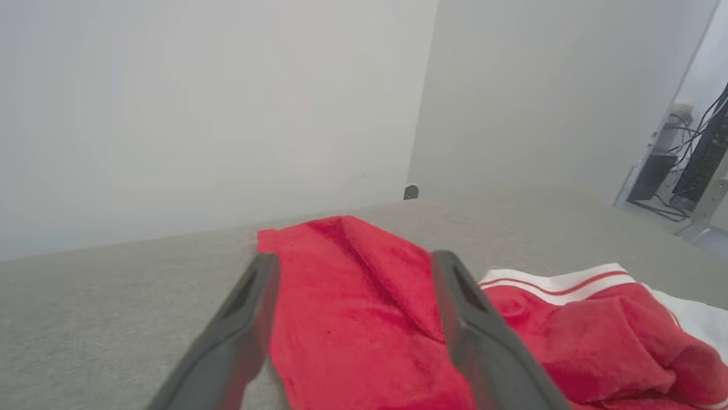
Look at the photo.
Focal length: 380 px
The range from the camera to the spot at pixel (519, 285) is 30.1 centimeters.
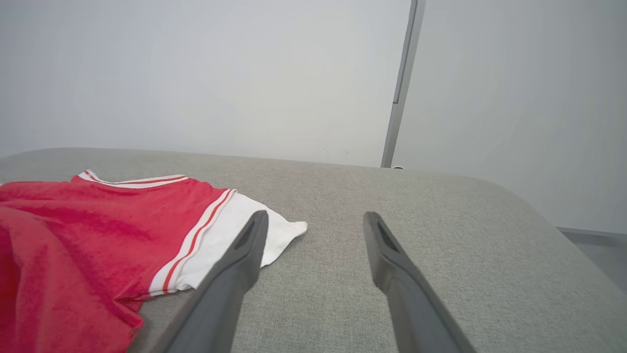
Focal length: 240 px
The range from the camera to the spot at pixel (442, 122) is 60.6 centimeters.
